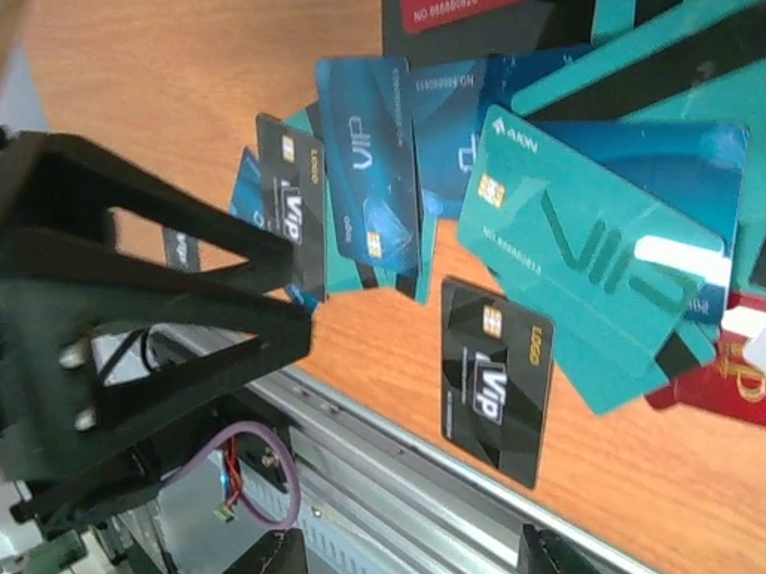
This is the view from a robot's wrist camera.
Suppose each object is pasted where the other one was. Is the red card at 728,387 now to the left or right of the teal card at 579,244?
left

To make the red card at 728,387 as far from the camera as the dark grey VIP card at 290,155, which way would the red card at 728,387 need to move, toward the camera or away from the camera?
away from the camera

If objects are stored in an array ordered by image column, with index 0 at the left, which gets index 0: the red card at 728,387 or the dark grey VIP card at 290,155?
the dark grey VIP card

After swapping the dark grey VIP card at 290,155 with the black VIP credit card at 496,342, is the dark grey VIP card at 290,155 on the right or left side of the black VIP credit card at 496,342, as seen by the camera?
right

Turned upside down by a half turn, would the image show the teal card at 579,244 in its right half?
no

